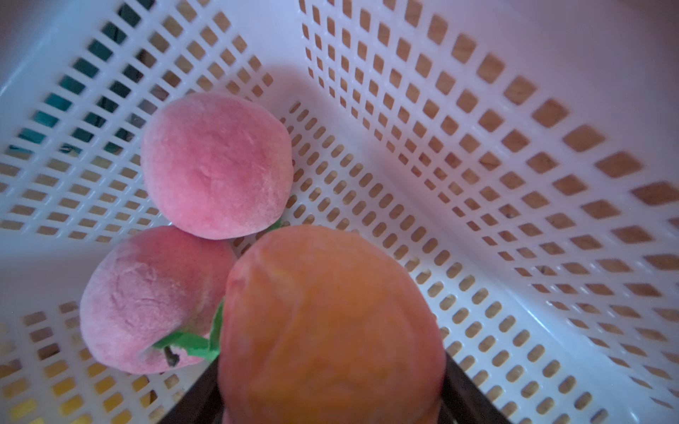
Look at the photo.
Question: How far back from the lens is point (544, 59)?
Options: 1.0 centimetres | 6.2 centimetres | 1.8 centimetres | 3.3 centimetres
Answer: 6.2 centimetres

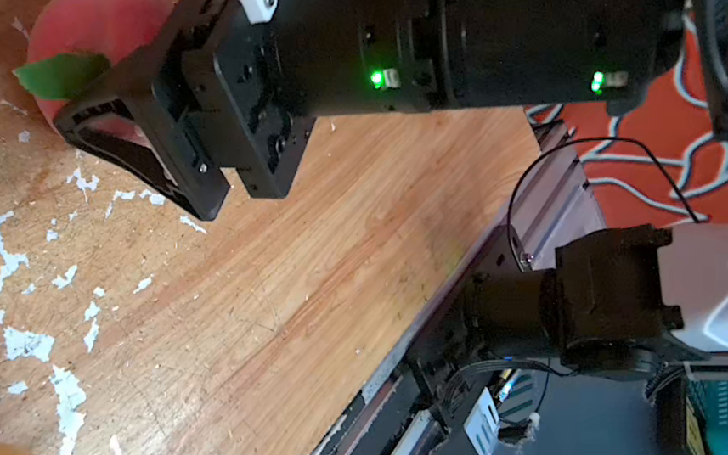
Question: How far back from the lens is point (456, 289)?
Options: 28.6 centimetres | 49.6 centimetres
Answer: 49.6 centimetres

